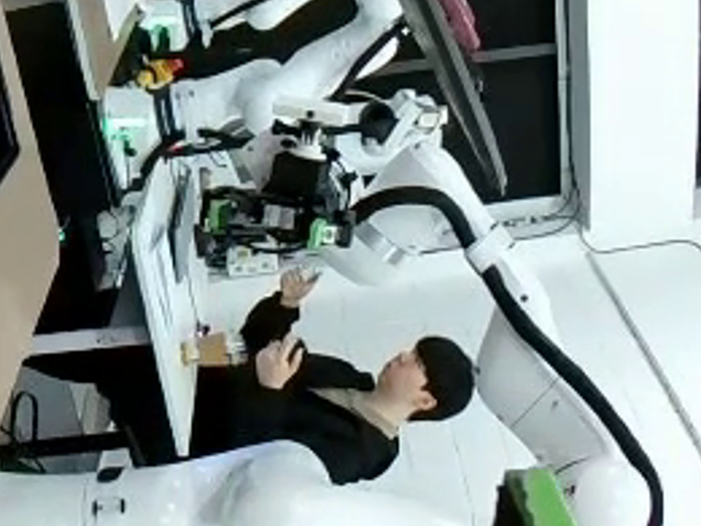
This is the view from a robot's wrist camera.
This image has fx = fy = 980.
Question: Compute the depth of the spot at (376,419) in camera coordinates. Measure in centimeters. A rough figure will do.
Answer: 266 cm

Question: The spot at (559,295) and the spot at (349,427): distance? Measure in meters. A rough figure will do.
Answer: 2.38 m

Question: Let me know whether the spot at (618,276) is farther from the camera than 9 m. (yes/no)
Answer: no

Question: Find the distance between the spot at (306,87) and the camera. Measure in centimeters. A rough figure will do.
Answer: 194 cm

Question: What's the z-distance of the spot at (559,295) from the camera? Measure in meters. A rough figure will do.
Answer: 4.74 m

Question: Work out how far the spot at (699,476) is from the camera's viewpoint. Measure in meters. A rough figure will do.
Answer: 3.56 m

